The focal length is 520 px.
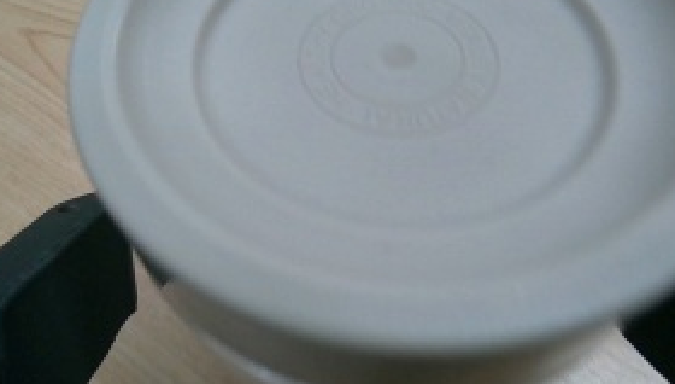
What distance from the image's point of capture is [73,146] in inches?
6.32

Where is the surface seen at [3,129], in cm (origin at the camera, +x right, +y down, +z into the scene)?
(-10.9, -2.0, 16.5)

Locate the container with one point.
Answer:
(413, 109)

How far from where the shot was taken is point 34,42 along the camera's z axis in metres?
0.185

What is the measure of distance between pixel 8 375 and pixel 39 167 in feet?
0.384

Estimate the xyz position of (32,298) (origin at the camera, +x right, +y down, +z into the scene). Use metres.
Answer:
(-0.037, 0.013, 0.061)

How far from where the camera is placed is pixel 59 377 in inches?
2.66

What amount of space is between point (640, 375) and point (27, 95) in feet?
0.648

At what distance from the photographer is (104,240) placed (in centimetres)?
7.7

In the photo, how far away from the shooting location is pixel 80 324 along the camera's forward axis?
0.072 metres

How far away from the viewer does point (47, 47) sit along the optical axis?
0.184 metres

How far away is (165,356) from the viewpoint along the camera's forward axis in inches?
5.01

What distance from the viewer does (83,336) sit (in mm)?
73
